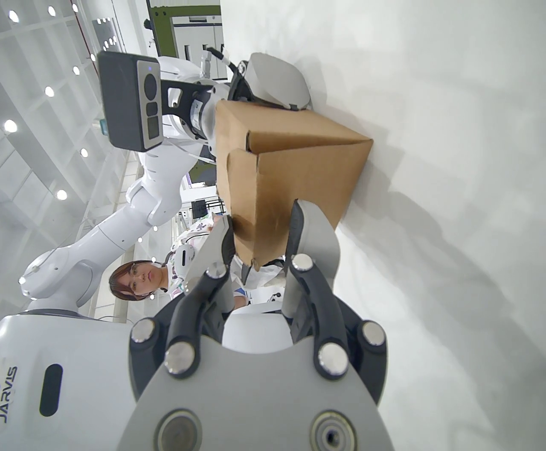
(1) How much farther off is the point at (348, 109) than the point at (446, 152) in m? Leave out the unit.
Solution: 0.05
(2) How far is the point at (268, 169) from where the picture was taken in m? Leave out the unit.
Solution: 0.10
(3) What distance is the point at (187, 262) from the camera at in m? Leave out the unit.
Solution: 0.89
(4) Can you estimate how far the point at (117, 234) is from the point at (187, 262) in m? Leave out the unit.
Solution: 0.46
